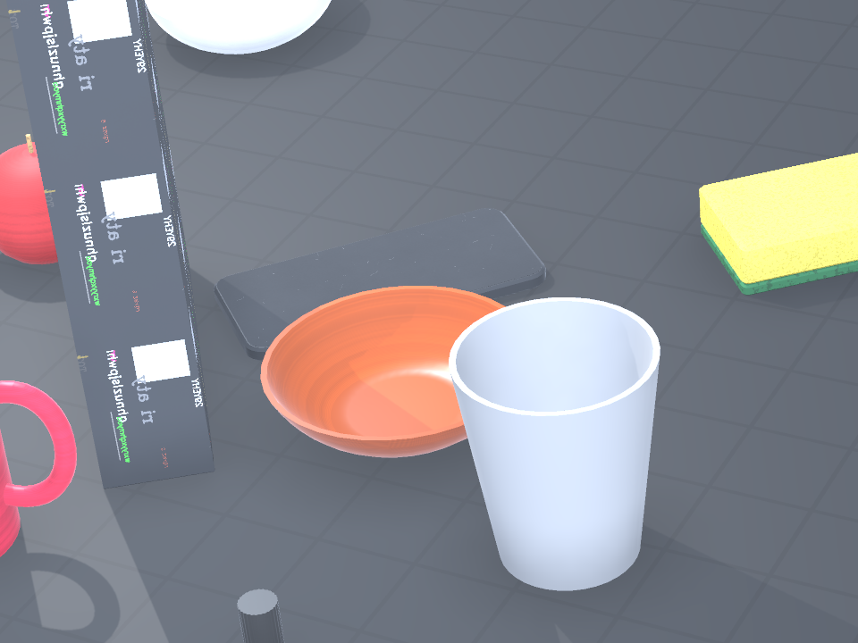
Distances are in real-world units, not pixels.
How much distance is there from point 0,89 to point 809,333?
55.5 centimetres

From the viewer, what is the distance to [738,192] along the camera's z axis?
1367 mm

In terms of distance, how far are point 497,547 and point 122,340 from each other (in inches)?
7.62

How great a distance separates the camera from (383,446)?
1212mm

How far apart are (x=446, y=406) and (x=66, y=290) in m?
0.20

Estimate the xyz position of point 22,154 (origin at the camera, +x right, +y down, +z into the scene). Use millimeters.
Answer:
(-214, -88, 1403)

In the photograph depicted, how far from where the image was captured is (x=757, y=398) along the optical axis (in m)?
1.26

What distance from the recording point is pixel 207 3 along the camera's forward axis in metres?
1.66

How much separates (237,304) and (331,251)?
0.06 m

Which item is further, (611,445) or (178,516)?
(178,516)

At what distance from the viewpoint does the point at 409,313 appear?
1313 millimetres

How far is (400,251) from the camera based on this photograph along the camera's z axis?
54.69 inches

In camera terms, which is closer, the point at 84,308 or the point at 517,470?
the point at 517,470

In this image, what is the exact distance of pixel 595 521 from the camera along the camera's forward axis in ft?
3.71

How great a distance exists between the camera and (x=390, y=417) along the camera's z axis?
1271 millimetres

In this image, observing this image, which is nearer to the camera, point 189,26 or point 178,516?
point 178,516

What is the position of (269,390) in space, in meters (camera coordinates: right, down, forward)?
(-0.075, 0.032, 1.249)
